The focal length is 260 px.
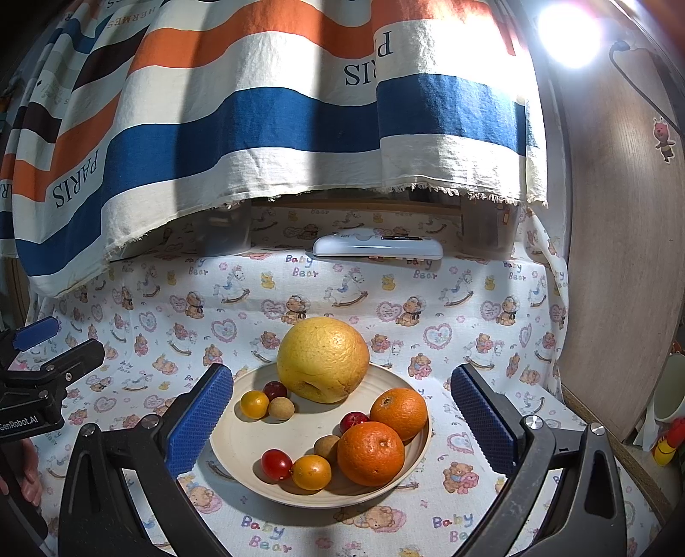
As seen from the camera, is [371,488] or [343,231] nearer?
[371,488]

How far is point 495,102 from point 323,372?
304 mm

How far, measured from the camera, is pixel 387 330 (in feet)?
1.006

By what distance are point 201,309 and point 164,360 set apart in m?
0.107

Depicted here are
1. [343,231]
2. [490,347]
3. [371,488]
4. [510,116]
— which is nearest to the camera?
[371,488]

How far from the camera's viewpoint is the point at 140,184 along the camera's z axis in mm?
179

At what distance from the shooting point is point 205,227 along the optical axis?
0.286 meters

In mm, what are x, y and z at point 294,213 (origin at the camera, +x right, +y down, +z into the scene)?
(-76, -119, 398)

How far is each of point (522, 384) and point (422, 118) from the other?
35.8cm

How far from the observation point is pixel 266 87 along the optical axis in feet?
0.609

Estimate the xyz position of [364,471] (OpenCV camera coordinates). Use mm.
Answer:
(14, 120, 143)

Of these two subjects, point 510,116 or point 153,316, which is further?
point 153,316

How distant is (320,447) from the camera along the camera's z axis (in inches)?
6.91

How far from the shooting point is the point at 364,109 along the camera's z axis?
0.274 m

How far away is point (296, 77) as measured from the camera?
0.201m

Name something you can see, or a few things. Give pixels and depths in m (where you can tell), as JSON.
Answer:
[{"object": "wooden panel", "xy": [621, 257]}, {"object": "large yellow grapefruit", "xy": [323, 359], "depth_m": 0.221}, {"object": "white remote", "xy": [377, 247], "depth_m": 0.271}, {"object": "cream plate", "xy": [240, 446], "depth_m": 0.186}, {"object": "mug", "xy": [672, 394]}]

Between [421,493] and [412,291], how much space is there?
0.687 feet

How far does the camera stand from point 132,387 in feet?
0.779
